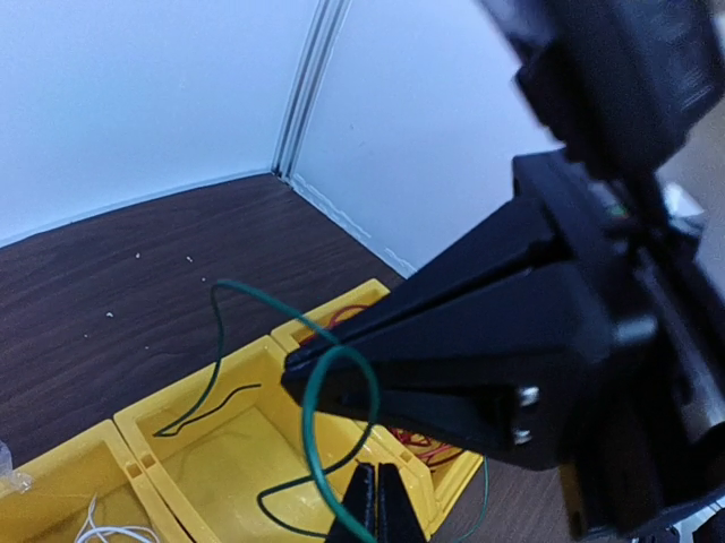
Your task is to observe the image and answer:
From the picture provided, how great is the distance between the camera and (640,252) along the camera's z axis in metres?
0.068

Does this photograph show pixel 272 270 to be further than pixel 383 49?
No

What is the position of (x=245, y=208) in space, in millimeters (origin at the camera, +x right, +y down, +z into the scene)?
(-169, -98, 485)

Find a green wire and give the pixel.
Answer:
(306, 436)

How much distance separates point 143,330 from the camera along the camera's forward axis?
0.299m

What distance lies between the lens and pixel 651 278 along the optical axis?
63mm

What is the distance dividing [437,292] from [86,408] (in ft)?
0.952

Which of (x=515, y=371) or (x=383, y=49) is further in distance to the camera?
(x=383, y=49)

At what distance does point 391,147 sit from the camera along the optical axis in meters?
0.508

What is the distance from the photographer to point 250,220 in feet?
1.550

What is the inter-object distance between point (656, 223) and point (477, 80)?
0.411 metres

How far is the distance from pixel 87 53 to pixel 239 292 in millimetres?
314

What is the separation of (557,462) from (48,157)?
1.643ft

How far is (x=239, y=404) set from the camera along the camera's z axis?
0.875 feet

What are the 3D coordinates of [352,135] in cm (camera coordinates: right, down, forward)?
(-2.8, -21.9, 53.8)

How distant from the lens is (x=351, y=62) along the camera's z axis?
491mm

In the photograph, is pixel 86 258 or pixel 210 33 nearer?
pixel 86 258

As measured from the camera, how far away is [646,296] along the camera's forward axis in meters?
0.058
